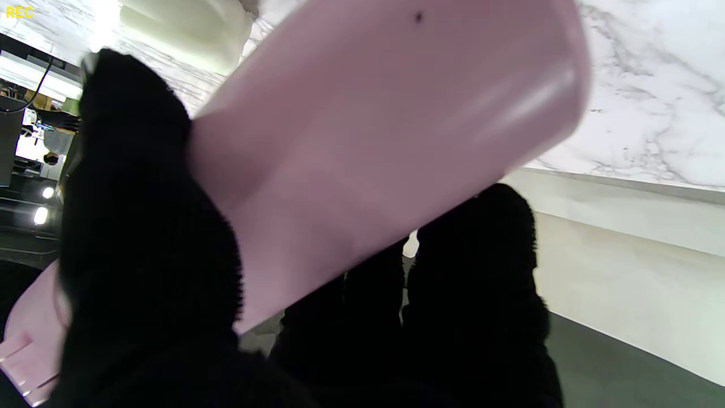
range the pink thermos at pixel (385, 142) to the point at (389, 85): 0.5 in
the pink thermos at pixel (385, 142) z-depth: 2.9 in
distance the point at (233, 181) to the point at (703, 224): 20.9 in
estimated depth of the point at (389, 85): 2.7 in
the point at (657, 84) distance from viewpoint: 6.7 in
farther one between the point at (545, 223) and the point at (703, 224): the point at (545, 223)
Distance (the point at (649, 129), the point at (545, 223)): 11.5 in
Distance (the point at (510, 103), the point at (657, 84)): 6.8 in
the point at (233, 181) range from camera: 3.2 in
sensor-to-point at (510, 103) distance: 2.8 in
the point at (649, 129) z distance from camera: 8.4 in
